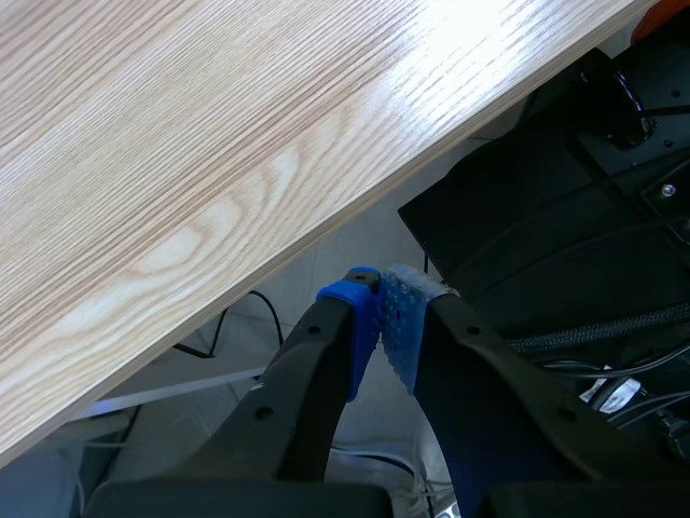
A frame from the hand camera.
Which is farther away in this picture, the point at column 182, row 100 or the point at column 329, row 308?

The point at column 182, row 100

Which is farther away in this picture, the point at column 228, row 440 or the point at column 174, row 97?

The point at column 174, row 97

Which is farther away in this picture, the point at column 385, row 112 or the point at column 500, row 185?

The point at column 500, row 185

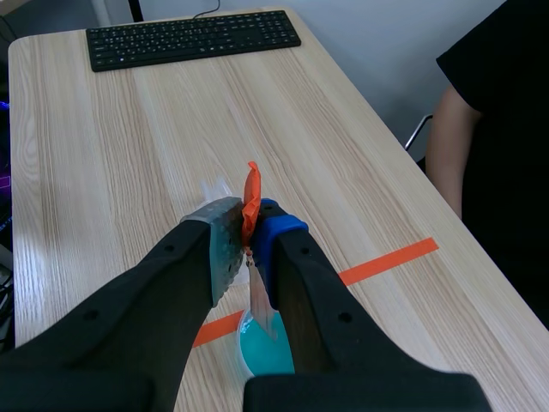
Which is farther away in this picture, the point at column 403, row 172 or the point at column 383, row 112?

The point at column 383, row 112

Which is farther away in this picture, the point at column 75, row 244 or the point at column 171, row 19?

The point at column 171, row 19

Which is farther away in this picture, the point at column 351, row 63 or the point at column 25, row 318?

The point at column 351, row 63

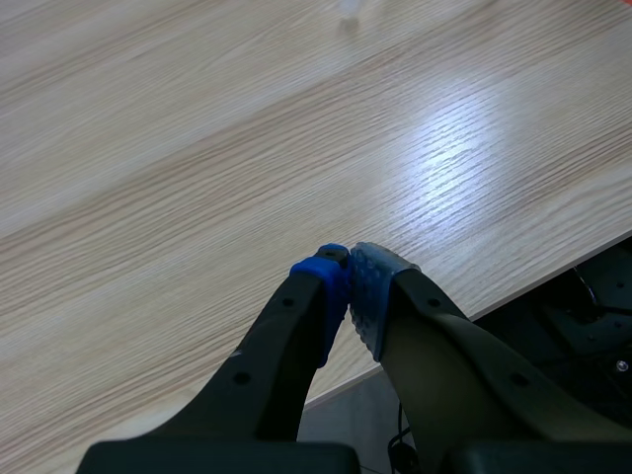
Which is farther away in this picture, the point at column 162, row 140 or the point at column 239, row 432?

The point at column 162, row 140

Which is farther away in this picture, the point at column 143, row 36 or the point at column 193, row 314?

The point at column 143, row 36

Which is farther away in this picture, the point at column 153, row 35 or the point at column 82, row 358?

The point at column 153, row 35

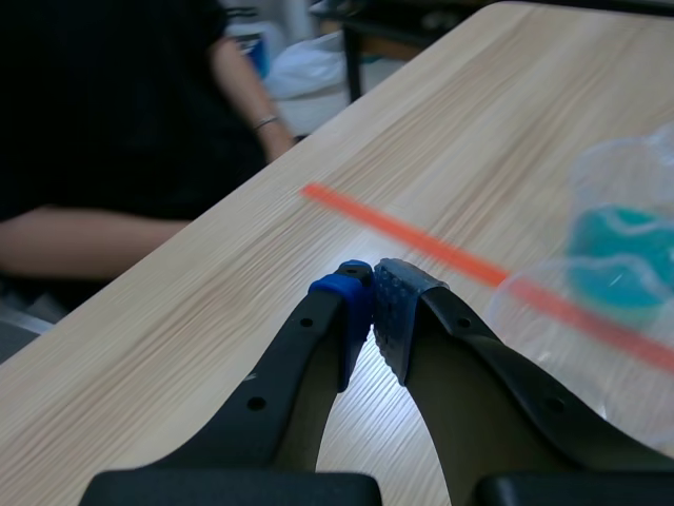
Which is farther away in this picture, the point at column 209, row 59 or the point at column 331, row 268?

The point at column 209, row 59

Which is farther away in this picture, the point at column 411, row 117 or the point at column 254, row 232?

The point at column 411, row 117

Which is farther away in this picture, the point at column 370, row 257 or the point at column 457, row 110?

The point at column 457, row 110

